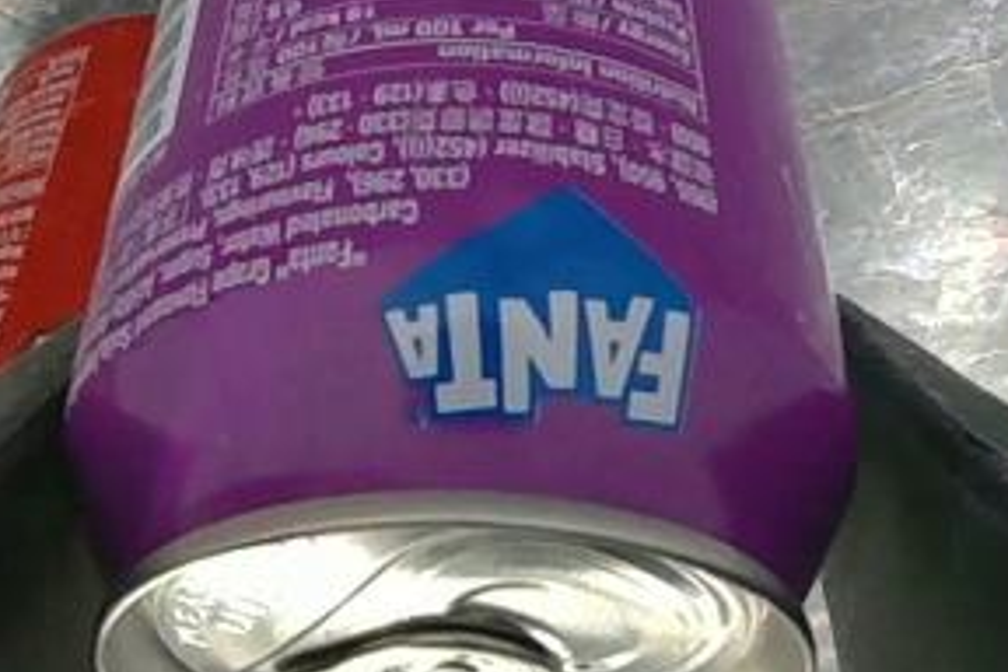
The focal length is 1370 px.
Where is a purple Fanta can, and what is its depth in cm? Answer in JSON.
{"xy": [467, 411], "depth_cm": 8.8}
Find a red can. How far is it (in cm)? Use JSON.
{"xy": [29, 208], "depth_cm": 17.3}
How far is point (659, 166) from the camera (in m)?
0.102
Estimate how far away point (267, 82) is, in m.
0.106
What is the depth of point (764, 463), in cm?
9.7
